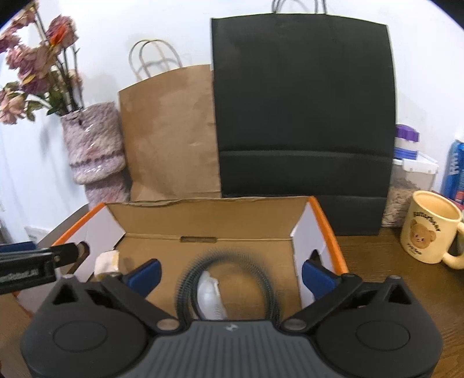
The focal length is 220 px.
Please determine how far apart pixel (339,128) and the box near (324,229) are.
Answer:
0.138 metres
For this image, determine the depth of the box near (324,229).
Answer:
0.206 metres
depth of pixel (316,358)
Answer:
0.041 metres
